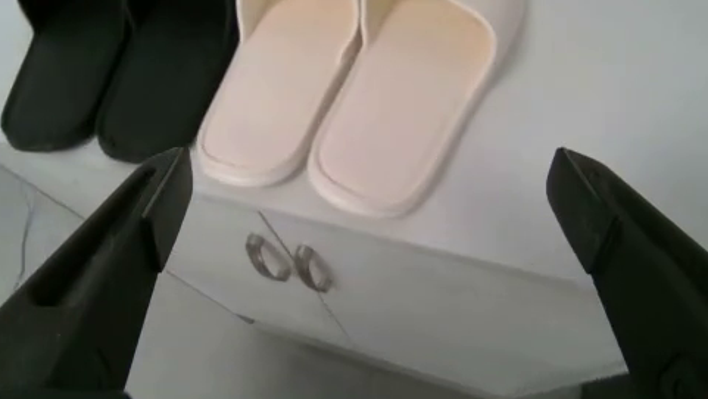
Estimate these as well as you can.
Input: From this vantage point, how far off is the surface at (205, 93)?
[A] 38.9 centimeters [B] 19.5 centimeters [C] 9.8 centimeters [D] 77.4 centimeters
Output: A
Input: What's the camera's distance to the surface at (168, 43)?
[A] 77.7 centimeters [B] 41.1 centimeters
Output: B
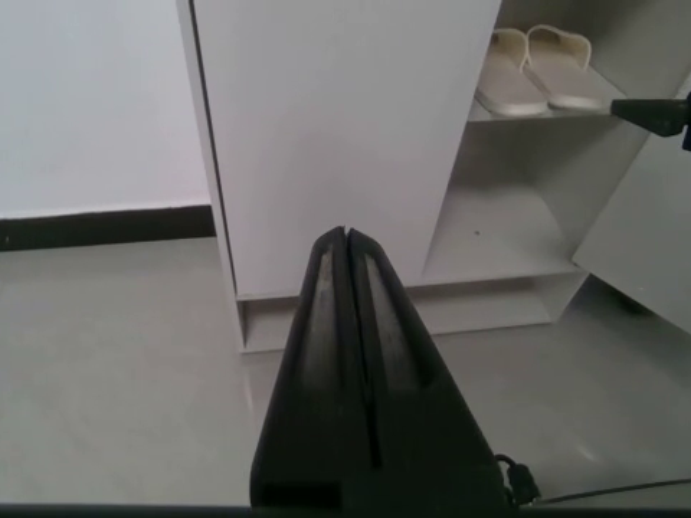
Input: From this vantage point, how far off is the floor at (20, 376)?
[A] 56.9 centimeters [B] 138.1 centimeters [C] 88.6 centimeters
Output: A
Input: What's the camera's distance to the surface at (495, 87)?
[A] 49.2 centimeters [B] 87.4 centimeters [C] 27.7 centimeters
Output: A
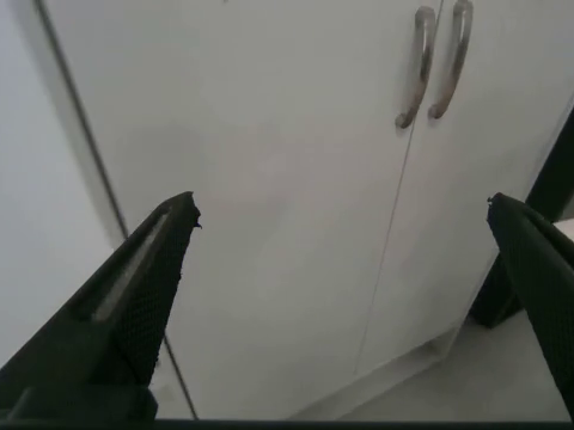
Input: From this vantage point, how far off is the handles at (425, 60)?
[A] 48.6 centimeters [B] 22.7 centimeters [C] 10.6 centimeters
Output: B
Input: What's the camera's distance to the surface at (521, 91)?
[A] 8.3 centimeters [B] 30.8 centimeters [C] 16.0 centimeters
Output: B
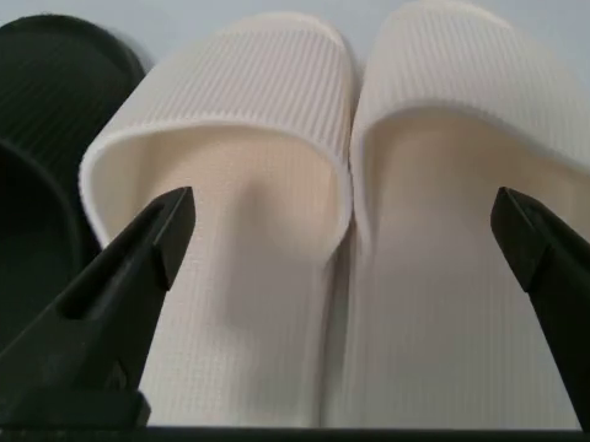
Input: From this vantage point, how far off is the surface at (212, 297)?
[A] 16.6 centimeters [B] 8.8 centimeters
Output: A
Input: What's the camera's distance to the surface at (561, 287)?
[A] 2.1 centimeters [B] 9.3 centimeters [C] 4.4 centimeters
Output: B
